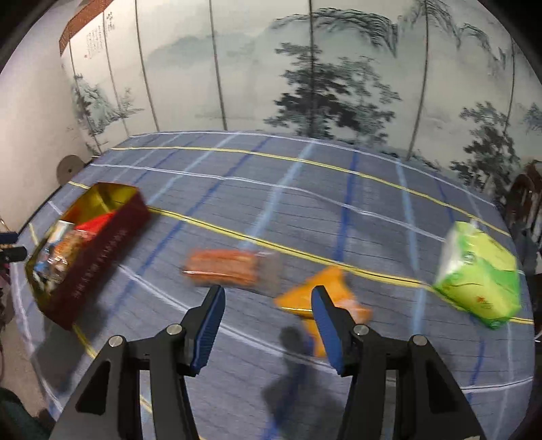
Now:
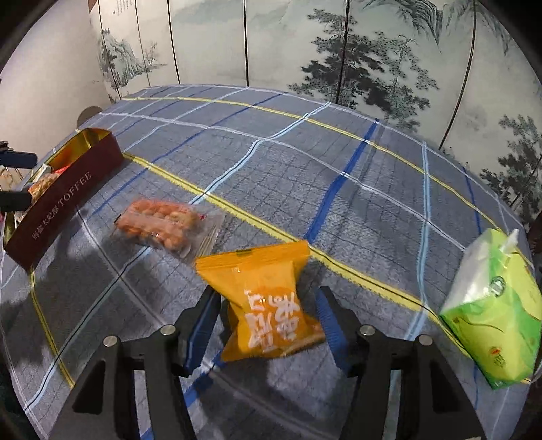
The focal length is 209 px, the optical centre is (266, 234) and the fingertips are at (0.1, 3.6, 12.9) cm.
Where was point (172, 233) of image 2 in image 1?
[247, 273]
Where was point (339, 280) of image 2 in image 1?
[365, 280]
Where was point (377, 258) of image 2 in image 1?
[386, 261]
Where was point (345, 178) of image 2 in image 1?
[348, 209]
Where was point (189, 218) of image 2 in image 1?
[254, 260]
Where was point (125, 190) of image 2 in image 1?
[171, 243]
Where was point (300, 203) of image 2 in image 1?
[325, 235]
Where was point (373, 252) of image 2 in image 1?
[382, 258]
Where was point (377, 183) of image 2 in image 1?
[371, 208]
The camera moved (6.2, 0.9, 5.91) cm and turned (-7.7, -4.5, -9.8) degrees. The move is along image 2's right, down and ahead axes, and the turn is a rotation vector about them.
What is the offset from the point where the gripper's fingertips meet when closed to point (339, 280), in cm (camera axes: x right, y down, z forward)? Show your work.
Same point in image 1: (365, 280)
Lens distortion: too large to triangulate
Estimated depth ≈ 13.8 cm
Right of the camera ≈ 5.1 cm
Down from the camera ≈ 3.2 cm
From the fingertips = (right, down, depth) - fingertips = (5.1, 3.2, 13.8) - (0.1, 3.6, 12.9) = (5.0, -0.4, 0.9) cm
Would closing now pinch that exact spot? maybe
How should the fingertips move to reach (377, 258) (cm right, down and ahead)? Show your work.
Same point in image 1: (386, 261)
Lens distortion: too large to triangulate
Estimated depth ≈ 13.7 cm
Right of the camera ≈ 8.1 cm
Down from the camera ≈ 1.8 cm
From the fingertips = (right, down, depth) - fingertips = (8.1, 1.8, 13.7) - (0.1, 3.6, 12.9) = (8.0, -1.8, 0.8) cm
Would closing now pinch that exact spot? no
